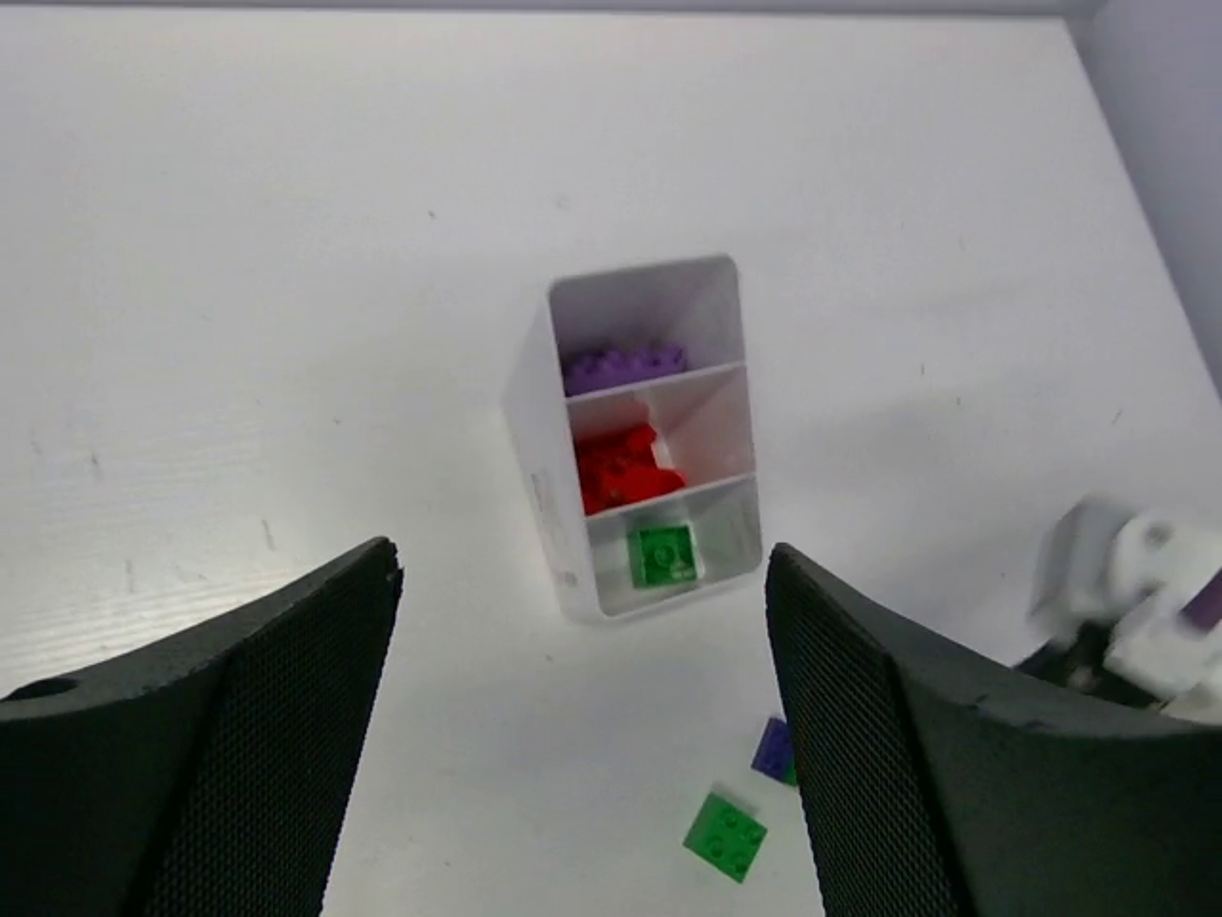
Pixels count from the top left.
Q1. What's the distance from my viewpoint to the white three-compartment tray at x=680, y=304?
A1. From the viewpoint of this photo, the white three-compartment tray at x=680, y=304 is 38.4 centimetres away.

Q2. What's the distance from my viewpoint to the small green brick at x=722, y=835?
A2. From the viewpoint of this photo, the small green brick at x=722, y=835 is 39.5 centimetres away.

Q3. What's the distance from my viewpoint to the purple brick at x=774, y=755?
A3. From the viewpoint of this photo, the purple brick at x=774, y=755 is 42.3 centimetres away.

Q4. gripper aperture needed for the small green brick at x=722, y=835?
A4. Side to side, the width of the small green brick at x=722, y=835 is about 3.5 centimetres.

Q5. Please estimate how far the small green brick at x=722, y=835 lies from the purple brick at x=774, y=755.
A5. The small green brick at x=722, y=835 and the purple brick at x=774, y=755 are 5.4 centimetres apart.

